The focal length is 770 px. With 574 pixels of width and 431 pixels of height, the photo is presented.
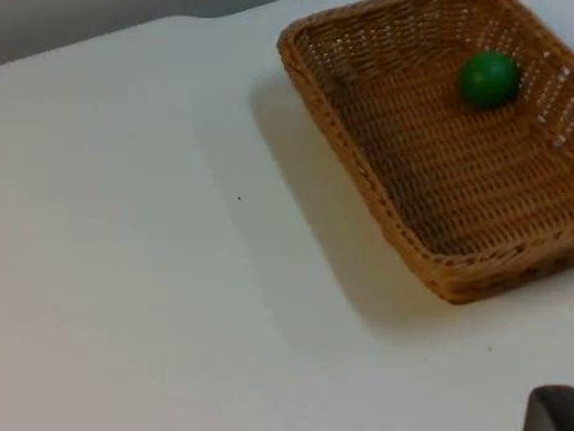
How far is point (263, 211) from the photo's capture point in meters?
0.584

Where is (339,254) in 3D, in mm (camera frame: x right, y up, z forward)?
(37, -28, 549)

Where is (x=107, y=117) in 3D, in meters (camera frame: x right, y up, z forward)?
(-0.158, 0.086, 0.678)

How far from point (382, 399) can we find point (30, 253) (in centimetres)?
28.3

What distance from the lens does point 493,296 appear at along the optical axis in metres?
0.513

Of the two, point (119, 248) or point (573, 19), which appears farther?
point (573, 19)

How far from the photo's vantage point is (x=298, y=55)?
1.973ft

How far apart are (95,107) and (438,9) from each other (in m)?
0.310

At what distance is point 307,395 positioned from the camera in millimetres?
476

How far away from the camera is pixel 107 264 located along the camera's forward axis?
56.2 cm

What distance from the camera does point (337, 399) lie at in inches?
18.60

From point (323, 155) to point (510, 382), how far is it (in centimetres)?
23.8

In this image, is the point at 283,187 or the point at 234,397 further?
the point at 283,187

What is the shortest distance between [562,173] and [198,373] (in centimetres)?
30.1

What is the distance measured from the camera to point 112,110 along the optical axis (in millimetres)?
683

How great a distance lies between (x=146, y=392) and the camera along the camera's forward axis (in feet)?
1.599

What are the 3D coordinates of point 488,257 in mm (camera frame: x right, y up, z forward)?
(121, -25, 460)

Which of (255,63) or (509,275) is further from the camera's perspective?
(255,63)

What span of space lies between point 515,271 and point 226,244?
0.206m

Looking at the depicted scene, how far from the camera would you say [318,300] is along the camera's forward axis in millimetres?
524

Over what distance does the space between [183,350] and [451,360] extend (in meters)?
0.173
